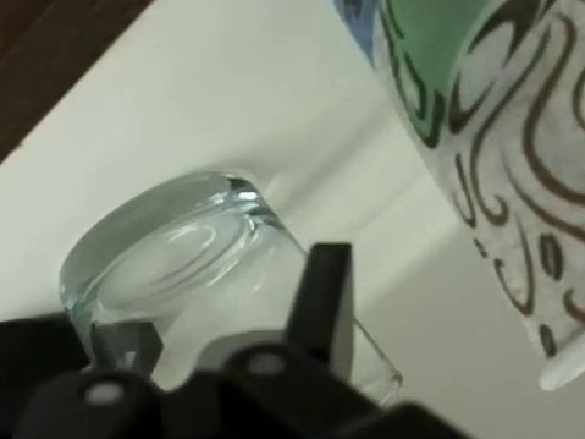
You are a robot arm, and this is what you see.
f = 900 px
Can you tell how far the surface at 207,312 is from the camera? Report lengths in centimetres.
31.4 centimetres
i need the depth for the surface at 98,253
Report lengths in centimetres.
27.9 centimetres
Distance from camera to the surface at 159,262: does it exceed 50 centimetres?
No
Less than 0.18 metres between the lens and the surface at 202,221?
No
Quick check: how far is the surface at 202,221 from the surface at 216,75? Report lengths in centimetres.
6.1 centimetres
